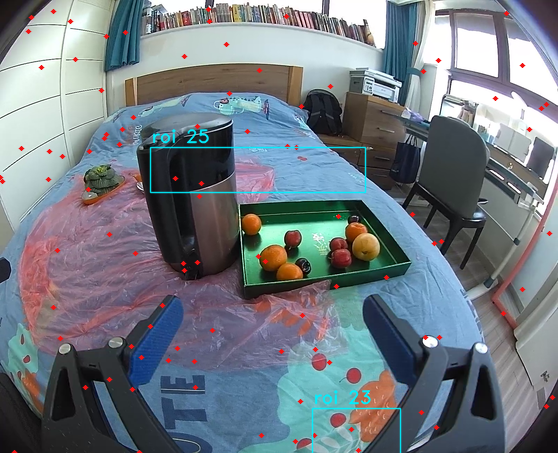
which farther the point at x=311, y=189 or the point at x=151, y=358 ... The point at x=311, y=189.
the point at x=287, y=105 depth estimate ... 1.4 meters.
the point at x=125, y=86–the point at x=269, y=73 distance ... 1.3 meters.
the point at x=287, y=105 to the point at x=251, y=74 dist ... 0.5 meters.
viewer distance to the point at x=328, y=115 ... 1.6 meters.
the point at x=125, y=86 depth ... 1.2 meters.
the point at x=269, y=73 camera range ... 1.4 meters.
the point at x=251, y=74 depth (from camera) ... 1.4 meters.
